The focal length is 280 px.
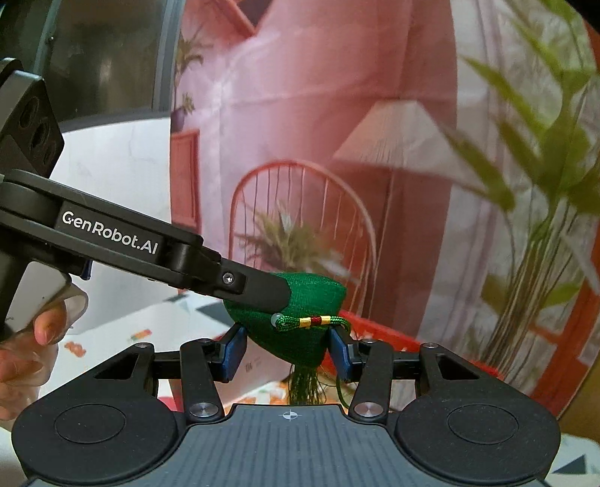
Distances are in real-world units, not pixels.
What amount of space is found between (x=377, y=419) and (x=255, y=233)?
0.66 m

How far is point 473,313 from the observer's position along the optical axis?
1.371ft

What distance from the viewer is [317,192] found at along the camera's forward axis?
21.91 inches

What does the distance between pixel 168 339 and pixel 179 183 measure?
0.56 m

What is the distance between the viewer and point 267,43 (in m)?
0.52

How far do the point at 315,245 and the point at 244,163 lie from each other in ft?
0.90

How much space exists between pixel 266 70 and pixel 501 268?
63.6 cm

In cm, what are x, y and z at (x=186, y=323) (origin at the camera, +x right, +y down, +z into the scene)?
(-21.4, 12.8, 54.3)

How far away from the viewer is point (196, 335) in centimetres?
51.1

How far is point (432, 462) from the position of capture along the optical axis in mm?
37

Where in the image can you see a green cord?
(311, 320)

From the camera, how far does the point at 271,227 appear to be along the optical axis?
65.8cm

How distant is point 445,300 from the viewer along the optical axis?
0.45 metres

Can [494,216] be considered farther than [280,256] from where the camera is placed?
No

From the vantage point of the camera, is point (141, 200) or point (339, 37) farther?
point (141, 200)

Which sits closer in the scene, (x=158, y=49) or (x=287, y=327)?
(x=287, y=327)

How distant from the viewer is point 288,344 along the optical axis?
0.12m

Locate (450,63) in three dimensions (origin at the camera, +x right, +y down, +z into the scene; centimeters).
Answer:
(26.4, -32.7, 32.0)
